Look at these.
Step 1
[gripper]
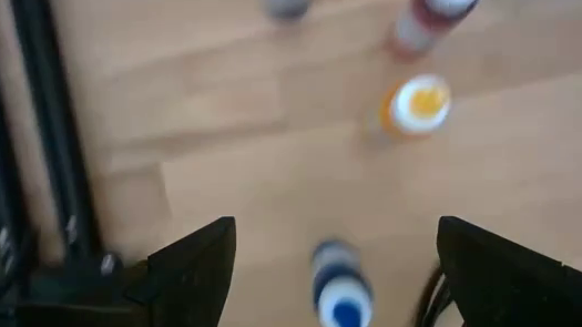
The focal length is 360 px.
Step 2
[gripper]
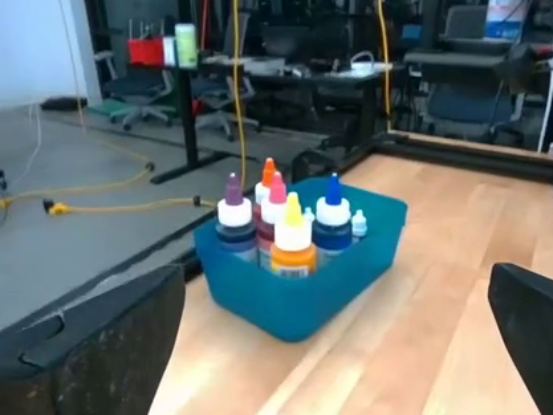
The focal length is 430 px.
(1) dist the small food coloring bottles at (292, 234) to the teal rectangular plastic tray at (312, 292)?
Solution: 1.9 inches.
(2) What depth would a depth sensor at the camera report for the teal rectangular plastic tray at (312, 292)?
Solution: 12.7 inches.
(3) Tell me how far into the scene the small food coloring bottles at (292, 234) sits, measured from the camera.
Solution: 12.3 inches.
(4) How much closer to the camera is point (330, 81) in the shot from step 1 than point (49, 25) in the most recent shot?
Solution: 149.6 inches.
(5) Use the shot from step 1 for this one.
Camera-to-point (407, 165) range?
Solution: 11.3 inches.
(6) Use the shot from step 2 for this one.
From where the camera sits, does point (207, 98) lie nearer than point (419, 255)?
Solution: No.
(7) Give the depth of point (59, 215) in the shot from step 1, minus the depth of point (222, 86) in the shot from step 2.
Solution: -142.6 inches.
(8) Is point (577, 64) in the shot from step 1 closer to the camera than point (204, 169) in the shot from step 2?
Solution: Yes.
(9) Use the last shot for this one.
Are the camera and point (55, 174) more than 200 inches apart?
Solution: No.
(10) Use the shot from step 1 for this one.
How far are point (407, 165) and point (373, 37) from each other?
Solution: 4.1 inches.
